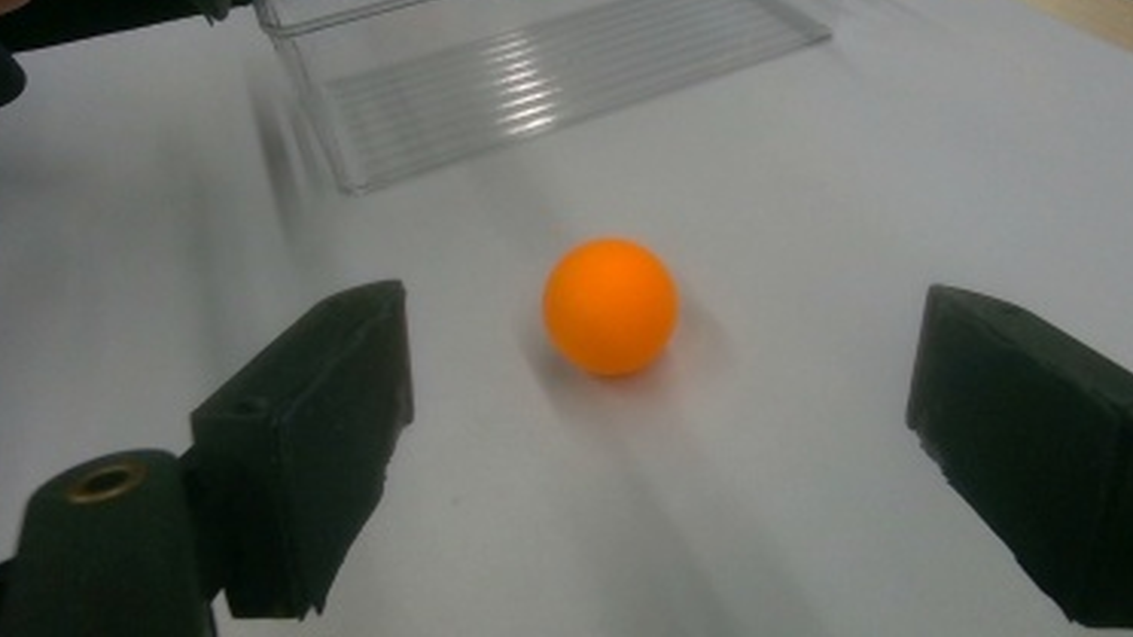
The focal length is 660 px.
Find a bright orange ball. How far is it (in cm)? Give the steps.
Position in the image: (610, 288)
Endpoints: (543, 306), (677, 306)
Span in pixels = 677 - 543 = 134 px
True span ~ 3.9 cm
Depth = focal length * true span / span in pixels = 660 * 3.9 / 134 = 19.2 cm
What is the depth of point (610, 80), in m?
0.291
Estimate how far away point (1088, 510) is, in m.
0.066
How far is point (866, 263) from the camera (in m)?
0.234
